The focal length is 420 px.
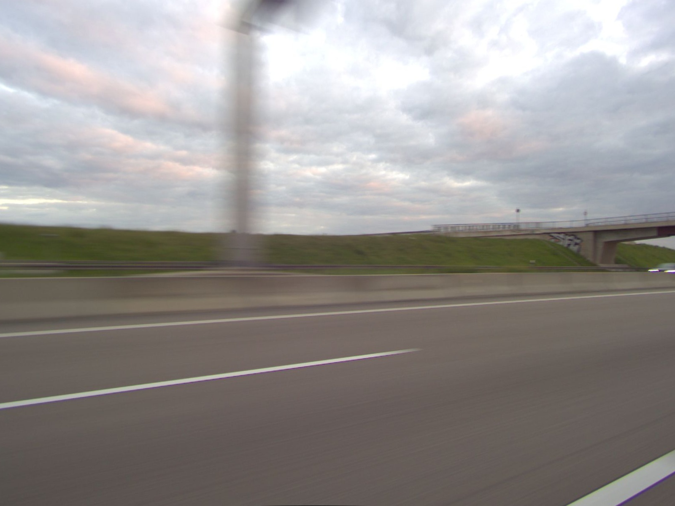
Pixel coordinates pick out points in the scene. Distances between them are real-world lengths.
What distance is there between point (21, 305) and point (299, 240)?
104 feet

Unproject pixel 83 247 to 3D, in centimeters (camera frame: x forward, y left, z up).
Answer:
(2802, 1767, 37)

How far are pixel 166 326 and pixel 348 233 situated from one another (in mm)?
37736

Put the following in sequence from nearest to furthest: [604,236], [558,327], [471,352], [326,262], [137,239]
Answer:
1. [471,352]
2. [558,327]
3. [137,239]
4. [326,262]
5. [604,236]

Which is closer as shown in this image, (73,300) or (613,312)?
(73,300)

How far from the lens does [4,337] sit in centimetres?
640

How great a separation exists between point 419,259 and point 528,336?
1466 inches

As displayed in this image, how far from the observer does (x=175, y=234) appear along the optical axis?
109ft

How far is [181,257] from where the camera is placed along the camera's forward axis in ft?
101

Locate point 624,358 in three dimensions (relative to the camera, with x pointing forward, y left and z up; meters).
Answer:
(6.50, -4.32, -1.53)

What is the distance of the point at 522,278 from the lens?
16.5 meters

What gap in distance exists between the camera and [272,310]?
33.1 feet

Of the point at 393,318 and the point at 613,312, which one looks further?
the point at 613,312

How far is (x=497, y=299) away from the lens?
46.7 feet

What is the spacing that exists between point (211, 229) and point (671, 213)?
58.7 meters

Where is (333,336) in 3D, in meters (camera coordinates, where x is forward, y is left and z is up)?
(7.40, 0.07, -1.43)

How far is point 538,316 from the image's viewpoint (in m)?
10.5

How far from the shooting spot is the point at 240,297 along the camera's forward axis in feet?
33.1

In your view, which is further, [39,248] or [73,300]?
[39,248]

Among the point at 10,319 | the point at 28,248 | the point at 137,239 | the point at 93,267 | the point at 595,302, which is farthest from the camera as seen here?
the point at 137,239

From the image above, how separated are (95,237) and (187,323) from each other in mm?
25938

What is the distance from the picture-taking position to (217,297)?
9769 millimetres

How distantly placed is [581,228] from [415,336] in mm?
68737
